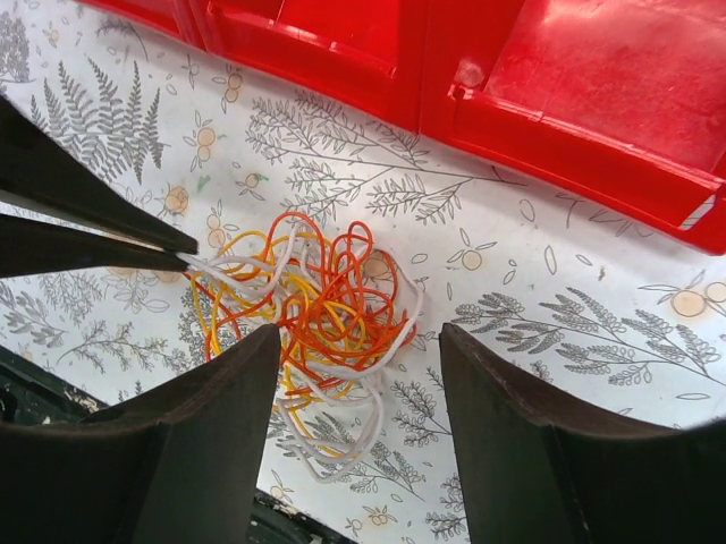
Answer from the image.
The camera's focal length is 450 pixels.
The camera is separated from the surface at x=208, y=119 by 26.5 centimetres.
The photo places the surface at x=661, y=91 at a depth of 17.7 centimetres.
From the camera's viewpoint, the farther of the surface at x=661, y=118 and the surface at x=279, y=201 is the surface at x=279, y=201.
